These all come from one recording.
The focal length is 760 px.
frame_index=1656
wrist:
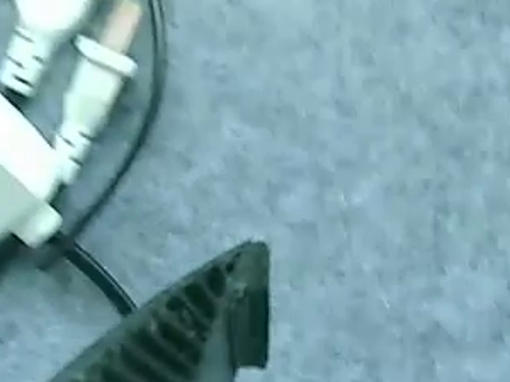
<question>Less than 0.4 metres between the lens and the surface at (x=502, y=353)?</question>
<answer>yes</answer>
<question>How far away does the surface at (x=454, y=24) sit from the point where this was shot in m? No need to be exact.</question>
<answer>0.23 metres</answer>
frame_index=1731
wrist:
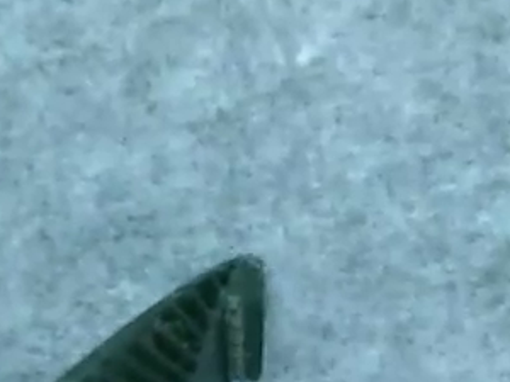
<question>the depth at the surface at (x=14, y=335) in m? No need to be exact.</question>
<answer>0.13 metres</answer>
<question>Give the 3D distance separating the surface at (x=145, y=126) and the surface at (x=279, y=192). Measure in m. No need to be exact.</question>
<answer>0.02 metres</answer>
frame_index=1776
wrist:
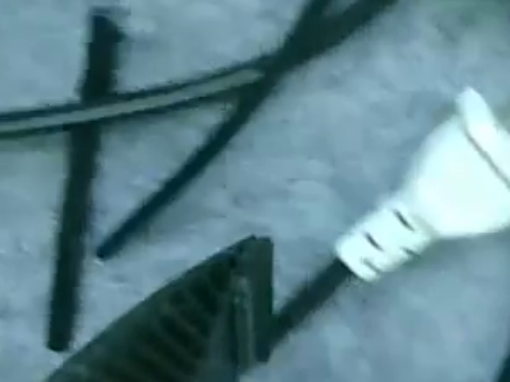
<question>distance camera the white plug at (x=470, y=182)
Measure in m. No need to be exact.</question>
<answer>0.15 metres</answer>
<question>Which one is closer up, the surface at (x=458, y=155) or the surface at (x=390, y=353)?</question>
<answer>the surface at (x=458, y=155)</answer>
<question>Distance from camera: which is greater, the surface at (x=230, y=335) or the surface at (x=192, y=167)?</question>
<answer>the surface at (x=192, y=167)</answer>
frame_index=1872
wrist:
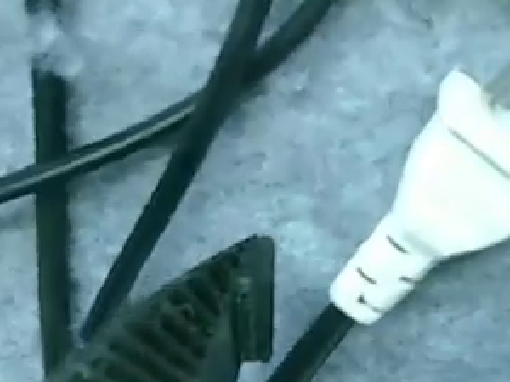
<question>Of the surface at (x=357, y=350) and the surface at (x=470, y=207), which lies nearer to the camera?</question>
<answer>the surface at (x=470, y=207)</answer>
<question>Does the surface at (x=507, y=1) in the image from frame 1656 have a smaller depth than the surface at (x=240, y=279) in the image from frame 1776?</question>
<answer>no</answer>
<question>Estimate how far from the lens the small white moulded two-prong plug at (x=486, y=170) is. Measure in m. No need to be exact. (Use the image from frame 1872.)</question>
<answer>0.12 metres</answer>
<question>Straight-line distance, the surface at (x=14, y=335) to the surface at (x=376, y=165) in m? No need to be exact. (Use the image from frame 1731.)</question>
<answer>0.06 metres</answer>
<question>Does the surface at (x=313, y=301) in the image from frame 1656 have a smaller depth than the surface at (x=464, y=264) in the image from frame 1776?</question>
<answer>no</answer>
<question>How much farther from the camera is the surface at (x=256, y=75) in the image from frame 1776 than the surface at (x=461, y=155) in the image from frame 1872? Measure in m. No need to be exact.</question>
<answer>0.03 metres</answer>
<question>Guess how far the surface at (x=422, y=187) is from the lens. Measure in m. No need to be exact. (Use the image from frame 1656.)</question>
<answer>0.23 metres</answer>
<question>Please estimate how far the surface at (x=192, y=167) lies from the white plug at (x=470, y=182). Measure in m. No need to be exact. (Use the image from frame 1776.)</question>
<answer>0.06 metres</answer>
